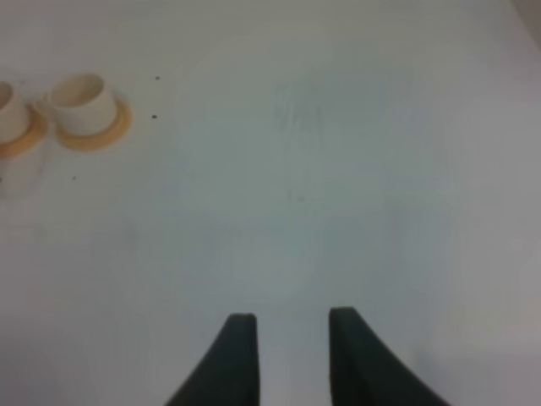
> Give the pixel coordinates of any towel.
I can't find the towel in this picture.
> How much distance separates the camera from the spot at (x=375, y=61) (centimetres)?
I'd say 51.5cm.
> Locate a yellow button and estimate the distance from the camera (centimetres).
There isn't a yellow button in this view.
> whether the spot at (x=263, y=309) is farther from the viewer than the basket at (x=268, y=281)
I don't see the basket anywhere in the frame.
